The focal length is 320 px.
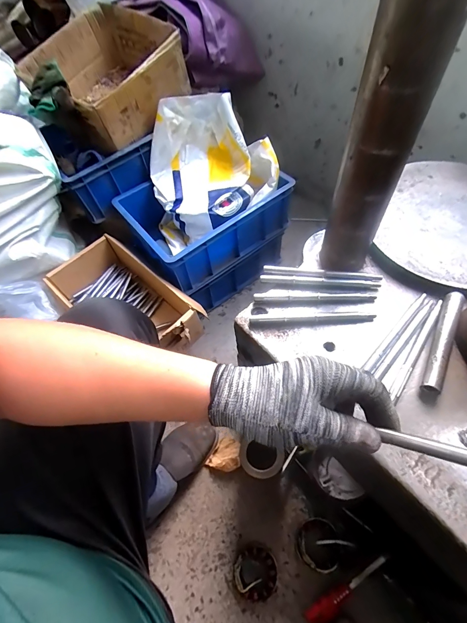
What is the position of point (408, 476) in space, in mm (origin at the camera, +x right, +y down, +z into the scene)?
(179, 168, 323)

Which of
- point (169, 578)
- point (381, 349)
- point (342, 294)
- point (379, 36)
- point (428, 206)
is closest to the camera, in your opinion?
point (379, 36)

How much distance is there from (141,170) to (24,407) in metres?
0.682

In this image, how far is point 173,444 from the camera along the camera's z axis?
718mm

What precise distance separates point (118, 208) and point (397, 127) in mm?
696

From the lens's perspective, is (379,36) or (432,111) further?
(432,111)

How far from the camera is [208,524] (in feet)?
2.228

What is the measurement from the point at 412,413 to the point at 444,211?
31.7 centimetres

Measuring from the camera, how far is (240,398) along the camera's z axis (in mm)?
263

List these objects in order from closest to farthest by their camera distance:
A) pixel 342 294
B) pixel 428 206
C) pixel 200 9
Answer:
pixel 342 294, pixel 428 206, pixel 200 9

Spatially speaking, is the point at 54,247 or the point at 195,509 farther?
the point at 54,247

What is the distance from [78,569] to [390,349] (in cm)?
39.8

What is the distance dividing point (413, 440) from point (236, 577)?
0.550 m

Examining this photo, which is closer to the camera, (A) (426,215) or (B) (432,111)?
(A) (426,215)

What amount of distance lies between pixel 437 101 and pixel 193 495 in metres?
1.078

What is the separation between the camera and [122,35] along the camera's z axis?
78.5 cm

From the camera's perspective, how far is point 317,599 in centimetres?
59.4

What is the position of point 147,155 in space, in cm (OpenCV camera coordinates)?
(-21.5, -39.3, 79.7)

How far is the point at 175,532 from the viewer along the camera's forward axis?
0.678 m

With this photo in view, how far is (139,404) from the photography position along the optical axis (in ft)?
0.973

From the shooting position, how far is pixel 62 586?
0.898 feet

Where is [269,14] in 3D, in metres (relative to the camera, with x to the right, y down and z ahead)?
(0.102, -0.840, 0.898)

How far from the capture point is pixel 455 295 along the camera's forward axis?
1.334ft
